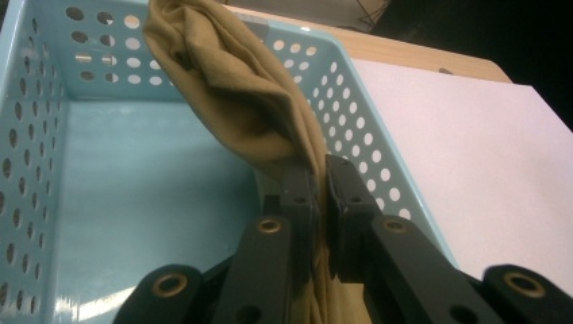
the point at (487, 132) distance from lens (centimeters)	45.0
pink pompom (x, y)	no pink pompom visible
